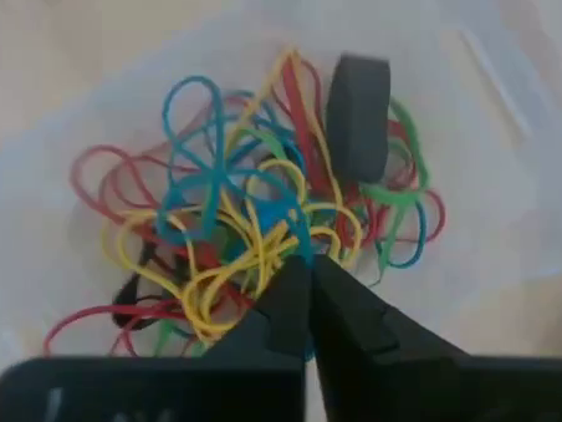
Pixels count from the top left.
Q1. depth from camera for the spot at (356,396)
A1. 63mm

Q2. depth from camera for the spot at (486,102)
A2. 226mm

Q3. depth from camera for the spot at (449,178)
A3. 222mm

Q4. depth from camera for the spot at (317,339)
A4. 86mm

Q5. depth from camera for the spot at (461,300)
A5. 224mm

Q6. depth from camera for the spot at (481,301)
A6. 226mm

